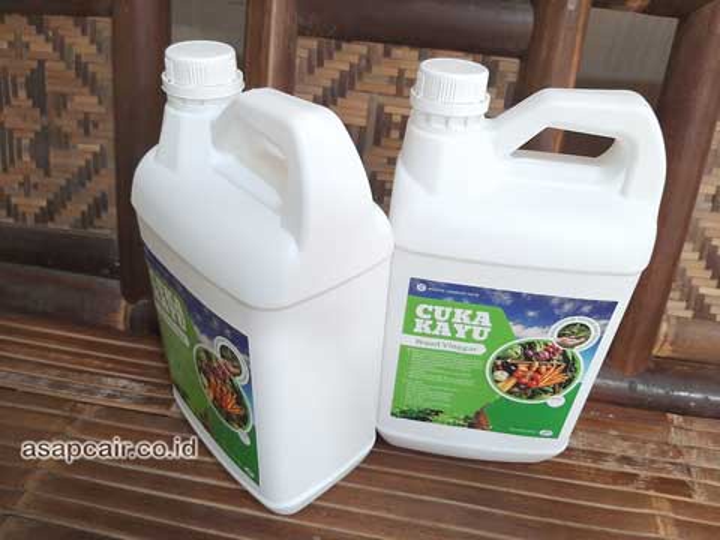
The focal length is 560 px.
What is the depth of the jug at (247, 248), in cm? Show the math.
Opposite edges: (191, 41), (292, 515)
Physical span ≈ 36.6 cm
Apparent span = √((292 - 191)² + (515 - 41)²) = 485 px
Distance from the camera = focal length × physical span / apparent span = 560 × 36.6 / 485 = 42.3 cm
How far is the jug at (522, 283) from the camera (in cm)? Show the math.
Opposite edges: (472, 60), (472, 458)
Physical span ≈ 31.9 cm
Apparent span = 458 - 60 = 398 px
Distance from the camera = focal length × physical span / apparent span = 560 × 31.9 / 398 = 44.9 cm
